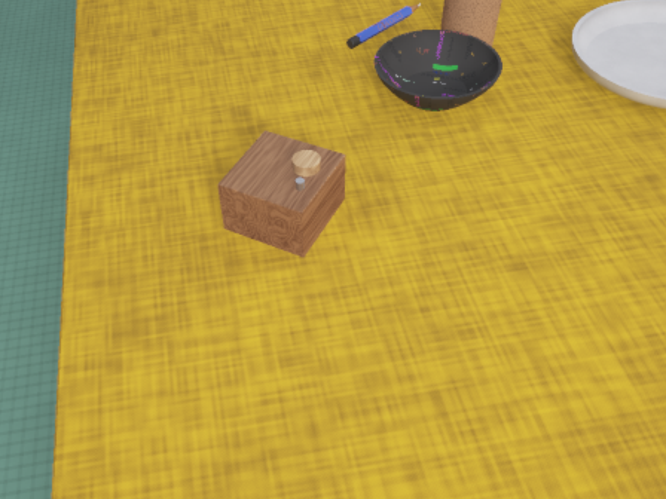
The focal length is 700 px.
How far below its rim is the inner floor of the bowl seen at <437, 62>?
2.9 centimetres
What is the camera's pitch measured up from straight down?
43 deg
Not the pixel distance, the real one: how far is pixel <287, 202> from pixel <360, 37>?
30.1 centimetres
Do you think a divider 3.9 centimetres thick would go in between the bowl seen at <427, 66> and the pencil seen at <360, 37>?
yes
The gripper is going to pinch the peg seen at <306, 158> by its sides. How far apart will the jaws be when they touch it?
2.2 centimetres
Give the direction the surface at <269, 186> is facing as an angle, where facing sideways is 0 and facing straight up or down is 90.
90 deg
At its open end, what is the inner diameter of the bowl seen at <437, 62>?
11.0 centimetres
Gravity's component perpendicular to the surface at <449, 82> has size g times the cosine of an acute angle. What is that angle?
2 deg
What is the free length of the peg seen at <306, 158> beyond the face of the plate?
0.8 centimetres
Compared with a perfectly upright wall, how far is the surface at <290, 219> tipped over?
0 deg
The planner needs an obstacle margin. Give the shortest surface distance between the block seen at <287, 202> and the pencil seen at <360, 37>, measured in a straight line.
21.1 centimetres
